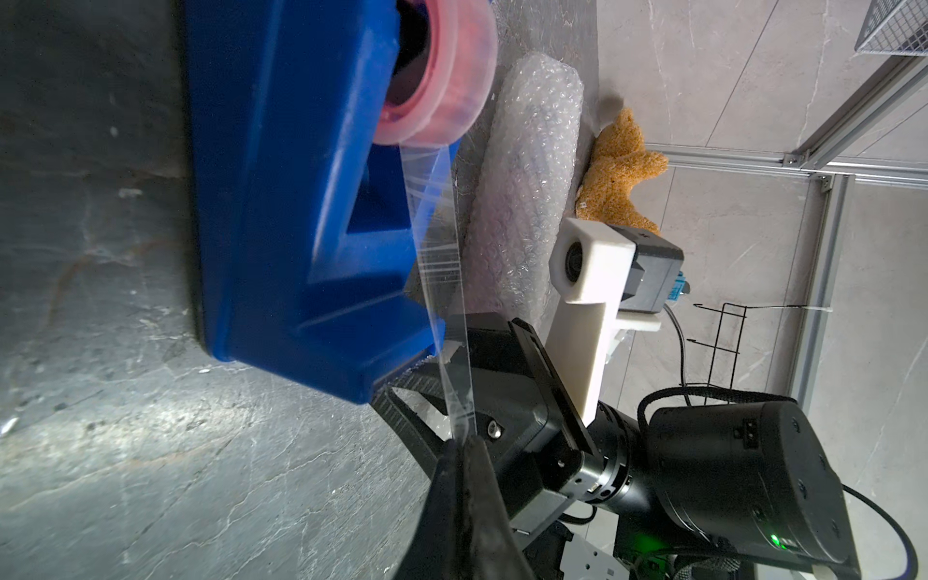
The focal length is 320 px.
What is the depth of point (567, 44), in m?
0.389
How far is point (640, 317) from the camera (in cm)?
14.6
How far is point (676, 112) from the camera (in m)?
0.702
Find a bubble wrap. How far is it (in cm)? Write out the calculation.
Pixel: (527, 172)
Opposite edges: (480, 179), (568, 194)
Apparent size = sqrt((568 - 480)^2 + (194 - 179)^2) = 89 px
Physical size ≈ 7.1 cm
Depth = focal length * physical size / apparent size = 320 * 7.1 / 89 = 25.5 cm
